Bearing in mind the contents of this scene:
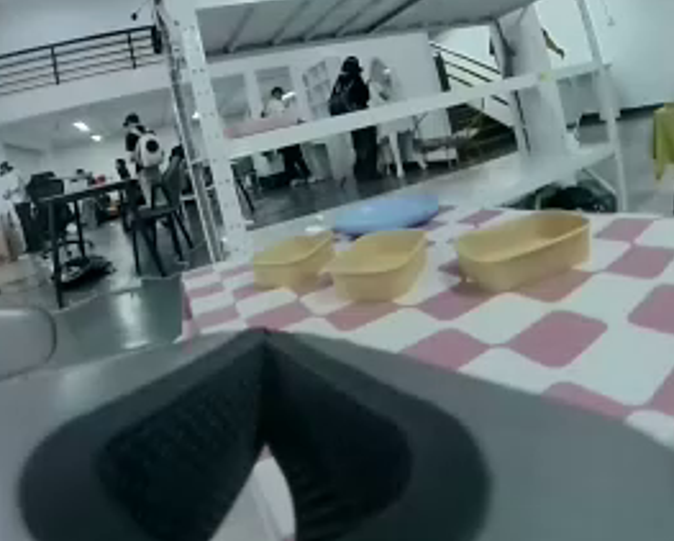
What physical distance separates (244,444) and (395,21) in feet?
6.241

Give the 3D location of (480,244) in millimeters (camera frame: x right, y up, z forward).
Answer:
(203, 30, 551)

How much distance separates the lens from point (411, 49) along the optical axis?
12.492 feet

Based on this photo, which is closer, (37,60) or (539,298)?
(539,298)

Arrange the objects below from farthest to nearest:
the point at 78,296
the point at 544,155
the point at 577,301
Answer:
the point at 78,296 > the point at 544,155 > the point at 577,301

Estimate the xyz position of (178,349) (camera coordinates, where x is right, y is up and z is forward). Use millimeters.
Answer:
(-40, -22, 98)

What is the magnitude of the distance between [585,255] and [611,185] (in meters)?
1.944

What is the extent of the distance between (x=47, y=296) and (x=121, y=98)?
3.686m

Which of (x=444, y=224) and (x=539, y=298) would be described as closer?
(x=539, y=298)

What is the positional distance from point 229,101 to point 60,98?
264.4 cm

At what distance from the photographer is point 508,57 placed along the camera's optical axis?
82.02 inches

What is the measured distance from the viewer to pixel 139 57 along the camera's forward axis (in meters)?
4.763

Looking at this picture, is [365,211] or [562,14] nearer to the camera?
[365,211]

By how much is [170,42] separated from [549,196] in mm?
2070

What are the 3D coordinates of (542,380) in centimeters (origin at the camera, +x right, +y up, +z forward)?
(16.3, -9.4, 31.2)

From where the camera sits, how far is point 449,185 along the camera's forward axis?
1768mm

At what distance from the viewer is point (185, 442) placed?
0.275 ft

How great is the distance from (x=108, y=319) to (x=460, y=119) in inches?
161.00

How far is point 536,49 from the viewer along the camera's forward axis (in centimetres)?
199.6

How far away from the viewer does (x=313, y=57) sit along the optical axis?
5.157 meters

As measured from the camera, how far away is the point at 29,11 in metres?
3.753

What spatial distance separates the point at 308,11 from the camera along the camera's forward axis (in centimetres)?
117.1

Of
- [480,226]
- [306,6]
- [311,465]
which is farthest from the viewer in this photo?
[306,6]
